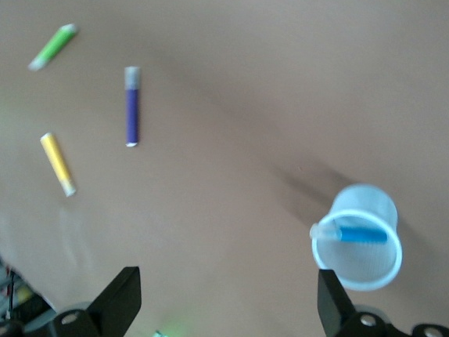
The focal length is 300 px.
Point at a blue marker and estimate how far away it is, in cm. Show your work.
Position in the image: (131, 70)
Opposite edges: (132, 67), (132, 146)
Apparent span = 146 − 67 = 79 px
Physical span ≈ 13.2 cm
Distance = focal length × physical span ÷ apparent span = 300 × 13.2 ÷ 79 = 50.1 cm
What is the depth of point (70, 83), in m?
0.56
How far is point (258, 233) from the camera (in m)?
0.47
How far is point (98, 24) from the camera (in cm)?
49.6
